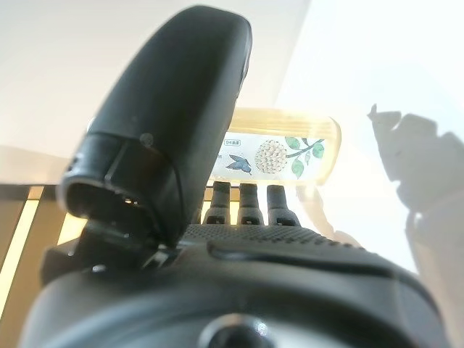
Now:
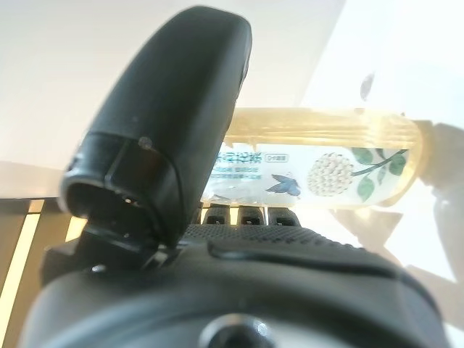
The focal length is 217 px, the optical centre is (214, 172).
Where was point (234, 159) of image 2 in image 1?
hidden
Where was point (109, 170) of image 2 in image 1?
on the gripper
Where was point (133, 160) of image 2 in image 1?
on the gripper
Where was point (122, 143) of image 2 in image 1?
on the gripper
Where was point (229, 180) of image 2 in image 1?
hidden
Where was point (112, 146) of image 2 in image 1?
on the gripper
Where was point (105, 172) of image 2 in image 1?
on the gripper
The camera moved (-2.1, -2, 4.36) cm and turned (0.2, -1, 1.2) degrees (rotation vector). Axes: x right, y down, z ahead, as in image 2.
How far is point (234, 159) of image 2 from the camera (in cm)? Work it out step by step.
Match in image 1: hidden, so can't triangulate
Depth ≈ 13.0 cm
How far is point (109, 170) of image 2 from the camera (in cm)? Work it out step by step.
Match in image 1: it moves with the camera, so can't triangulate
Depth ≈ 4.5 cm
